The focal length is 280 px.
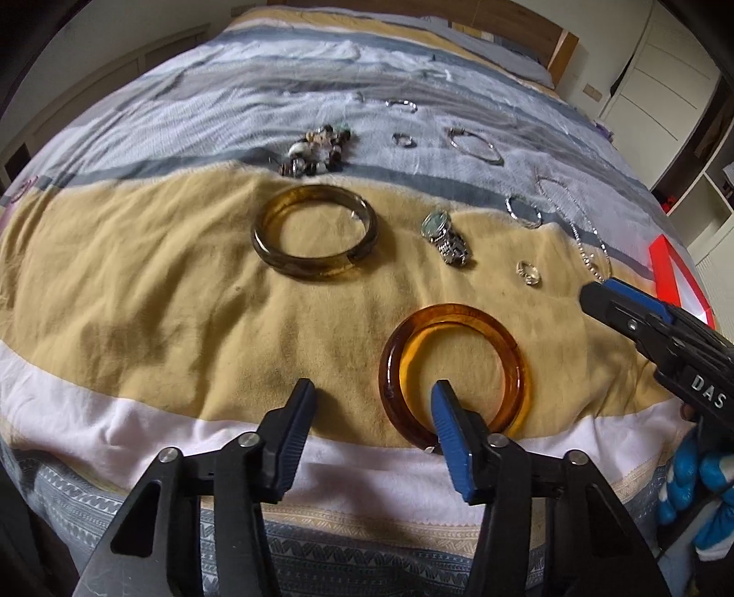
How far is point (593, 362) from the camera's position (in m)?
0.146

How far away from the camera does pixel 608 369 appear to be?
0.497 ft

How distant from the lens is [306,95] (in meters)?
0.270

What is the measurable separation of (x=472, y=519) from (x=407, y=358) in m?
0.082

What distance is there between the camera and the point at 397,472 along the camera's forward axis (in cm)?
10.9

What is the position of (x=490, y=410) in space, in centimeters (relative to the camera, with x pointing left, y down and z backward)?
(-5.9, 4.9, -12.8)

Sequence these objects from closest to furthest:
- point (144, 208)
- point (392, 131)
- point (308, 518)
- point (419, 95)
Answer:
point (308, 518) → point (144, 208) → point (392, 131) → point (419, 95)

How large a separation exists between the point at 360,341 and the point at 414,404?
1.54 inches

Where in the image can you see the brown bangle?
(314, 239)

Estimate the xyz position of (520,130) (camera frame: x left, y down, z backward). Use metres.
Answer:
(-0.249, -0.309, -0.357)

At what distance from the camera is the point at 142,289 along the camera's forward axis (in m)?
0.123

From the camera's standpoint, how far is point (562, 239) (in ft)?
0.686

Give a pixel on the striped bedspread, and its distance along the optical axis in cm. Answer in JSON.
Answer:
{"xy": [137, 275], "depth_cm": 12.6}

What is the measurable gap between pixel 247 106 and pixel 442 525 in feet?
1.281

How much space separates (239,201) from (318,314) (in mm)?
101

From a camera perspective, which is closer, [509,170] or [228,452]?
[228,452]

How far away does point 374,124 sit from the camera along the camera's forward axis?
24.4 centimetres

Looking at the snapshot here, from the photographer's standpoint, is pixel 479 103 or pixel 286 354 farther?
pixel 479 103

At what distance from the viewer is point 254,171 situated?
0.179 m

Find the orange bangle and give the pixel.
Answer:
(452,367)
